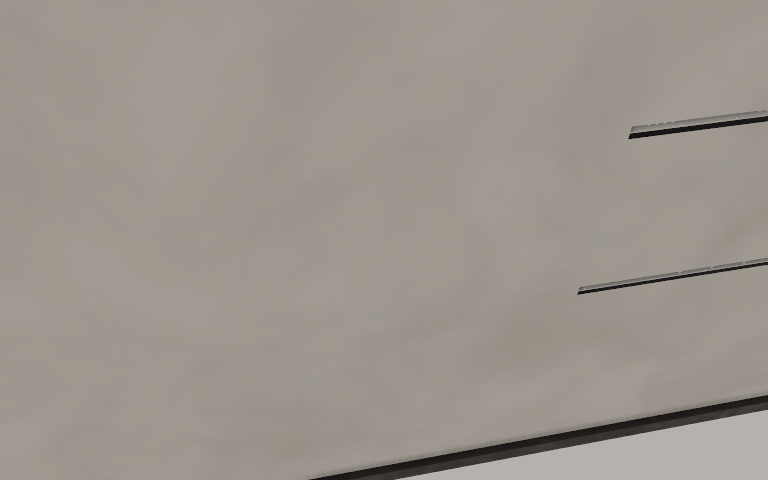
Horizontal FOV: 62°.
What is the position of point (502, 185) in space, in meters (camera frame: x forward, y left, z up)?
(1.014, -0.186, 0.086)

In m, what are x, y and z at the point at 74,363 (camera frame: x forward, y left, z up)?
(1.132, 0.544, -0.217)

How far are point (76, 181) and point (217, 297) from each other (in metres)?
0.308

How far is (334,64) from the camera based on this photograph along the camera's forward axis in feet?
2.650

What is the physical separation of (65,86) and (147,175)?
0.515 feet

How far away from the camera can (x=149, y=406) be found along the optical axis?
4.162ft

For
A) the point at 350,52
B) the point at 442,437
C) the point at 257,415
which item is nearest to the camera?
the point at 350,52

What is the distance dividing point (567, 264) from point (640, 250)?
142 mm

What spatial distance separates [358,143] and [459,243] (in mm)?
288

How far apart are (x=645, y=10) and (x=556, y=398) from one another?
1.003 meters

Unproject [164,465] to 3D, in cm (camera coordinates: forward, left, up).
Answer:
(144.5, 49.2, -50.6)

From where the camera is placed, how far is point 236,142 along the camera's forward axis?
86.4 cm

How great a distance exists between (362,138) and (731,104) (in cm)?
56.9

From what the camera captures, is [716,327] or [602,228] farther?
[716,327]

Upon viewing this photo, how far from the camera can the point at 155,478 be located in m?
1.480

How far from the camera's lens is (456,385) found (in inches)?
56.36

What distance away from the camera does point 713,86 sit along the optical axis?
949 millimetres

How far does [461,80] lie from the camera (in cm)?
86.0

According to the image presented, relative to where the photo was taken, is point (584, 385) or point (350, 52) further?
point (584, 385)

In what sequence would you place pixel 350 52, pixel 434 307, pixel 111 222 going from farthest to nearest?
pixel 434 307 > pixel 111 222 > pixel 350 52

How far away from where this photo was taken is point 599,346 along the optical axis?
1.426 meters

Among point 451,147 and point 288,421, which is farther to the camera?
point 288,421

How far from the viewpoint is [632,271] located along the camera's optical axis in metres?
1.245
